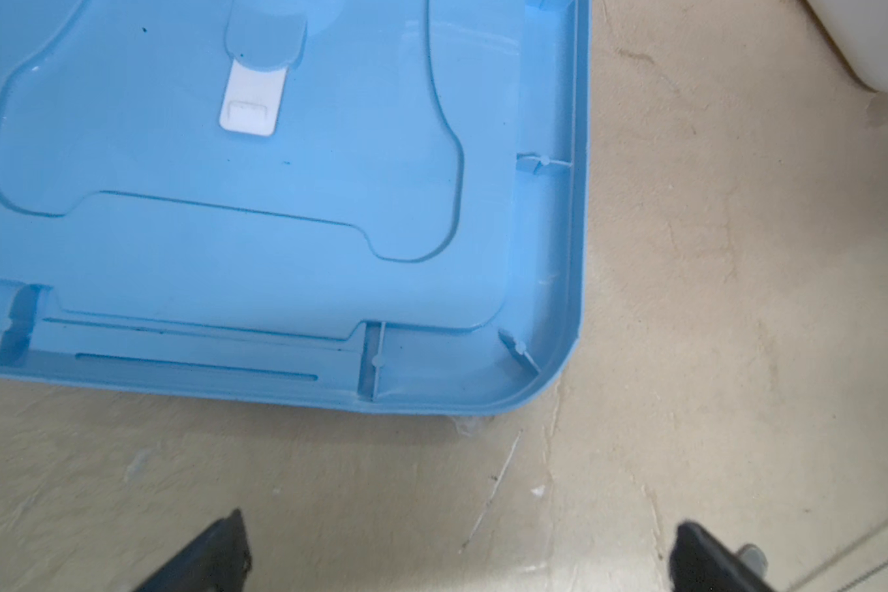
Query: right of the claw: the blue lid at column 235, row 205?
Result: No.
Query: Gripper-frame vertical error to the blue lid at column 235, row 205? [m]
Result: 0.05m up.
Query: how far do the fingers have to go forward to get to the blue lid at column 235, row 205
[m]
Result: 0.09m.
